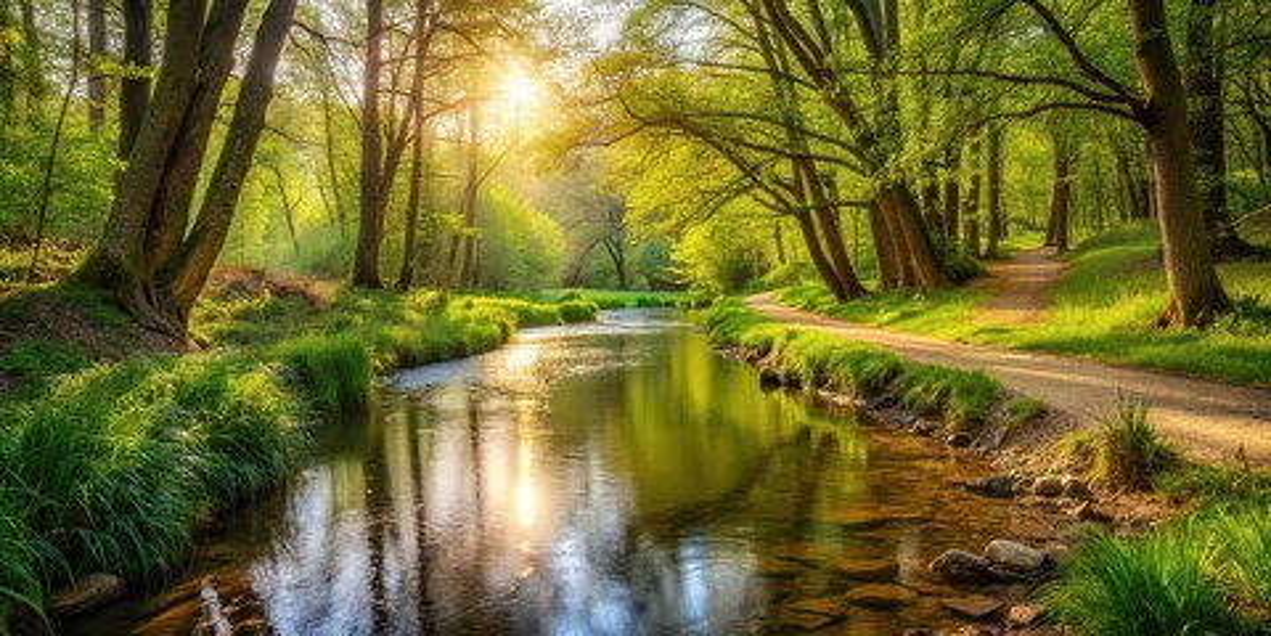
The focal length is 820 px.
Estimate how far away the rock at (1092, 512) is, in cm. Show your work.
Opposite edges: (1069, 512), (1112, 517)
Actual span ≈ 35.8 cm
Span in pixels = √((1112 − 1069)² + (517 − 512)²) = 43 px
Distance = focal length × actual span / span in pixels = 820 × 35.8 / 43 = 682.7 cm
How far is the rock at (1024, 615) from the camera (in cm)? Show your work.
Opposite edges: (1005, 617), (1048, 612)
Actual span ≈ 24.9 cm
Span in pixels = √((1048 − 1005)² + (617 − 612)²) = 43 px
Distance = focal length × actual span / span in pixels = 820 × 24.9 / 43 = 474.8 cm
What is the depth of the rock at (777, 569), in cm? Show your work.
Opposite edges: (757, 564), (802, 570)
Actual span ≈ 33.7 cm
Span in pixels = √((802 − 757)² + (570 − 564)²) = 45 px
Distance = focal length × actual span / span in pixels = 820 × 33.7 / 45 = 614.1 cm
